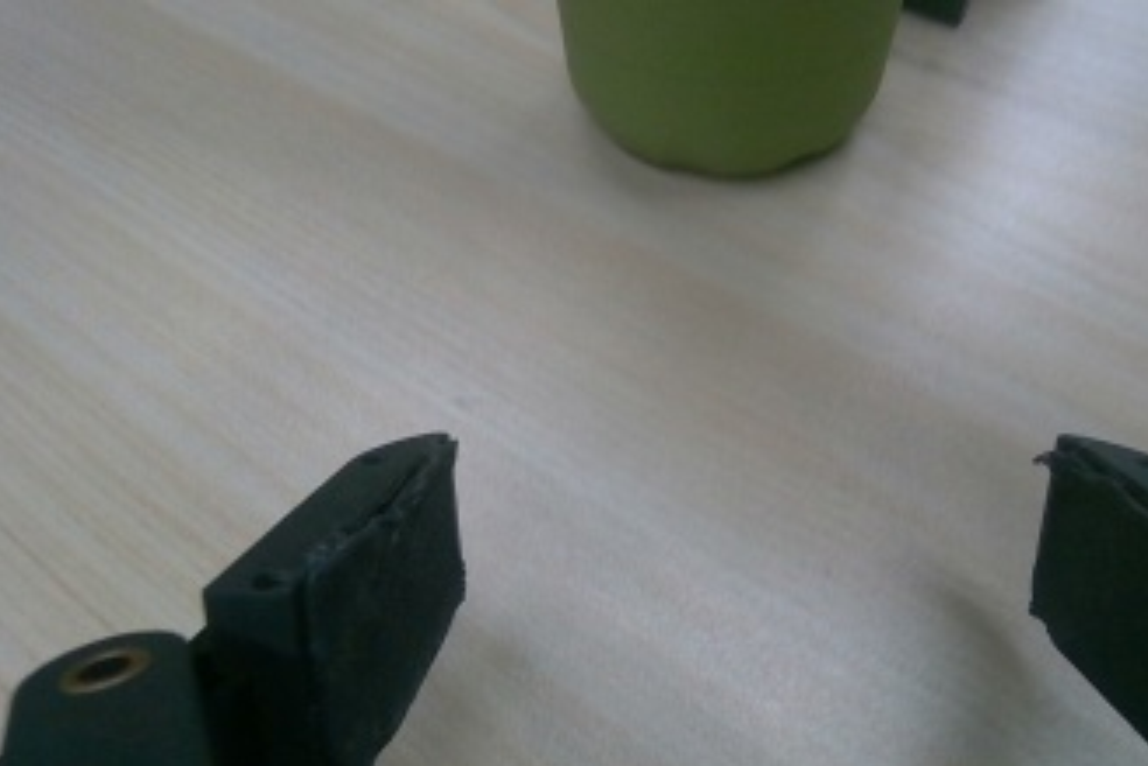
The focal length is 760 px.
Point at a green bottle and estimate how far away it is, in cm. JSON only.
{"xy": [726, 85], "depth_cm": 14.1}
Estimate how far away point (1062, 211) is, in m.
0.160
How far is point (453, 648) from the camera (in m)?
0.110
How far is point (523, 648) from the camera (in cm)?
11.0
